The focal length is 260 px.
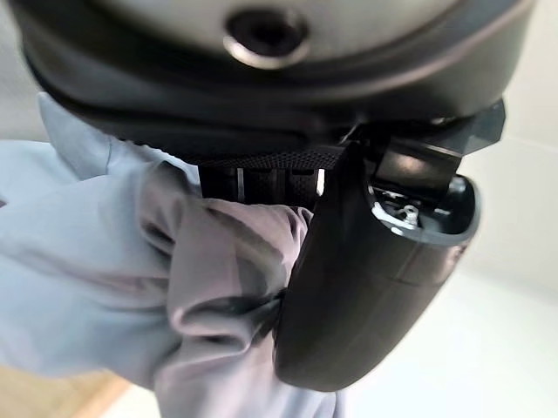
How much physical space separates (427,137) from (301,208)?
5.4 centimetres

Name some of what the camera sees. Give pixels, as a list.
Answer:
- lilac cloth [132,287]

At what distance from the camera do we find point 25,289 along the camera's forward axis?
0.107 m

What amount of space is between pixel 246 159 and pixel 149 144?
2.8cm

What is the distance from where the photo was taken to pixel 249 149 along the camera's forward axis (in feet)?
0.234

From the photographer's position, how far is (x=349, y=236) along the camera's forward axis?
68 millimetres

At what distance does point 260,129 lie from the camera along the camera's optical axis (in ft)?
0.197

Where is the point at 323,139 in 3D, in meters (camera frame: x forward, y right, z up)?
(0.067, 0.008, 0.020)

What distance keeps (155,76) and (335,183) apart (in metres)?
0.047

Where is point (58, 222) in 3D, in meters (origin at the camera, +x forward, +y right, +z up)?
(0.114, -0.100, -0.001)

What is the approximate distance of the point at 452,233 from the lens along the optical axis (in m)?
0.069

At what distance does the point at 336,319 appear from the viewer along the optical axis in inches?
3.08

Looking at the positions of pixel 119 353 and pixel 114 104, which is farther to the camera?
pixel 119 353

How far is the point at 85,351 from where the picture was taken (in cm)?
10.0

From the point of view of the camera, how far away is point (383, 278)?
0.068 metres

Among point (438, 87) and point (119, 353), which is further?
point (119, 353)

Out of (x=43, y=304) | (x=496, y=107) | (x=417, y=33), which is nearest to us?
(x=417, y=33)

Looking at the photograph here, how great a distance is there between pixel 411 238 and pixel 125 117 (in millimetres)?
69
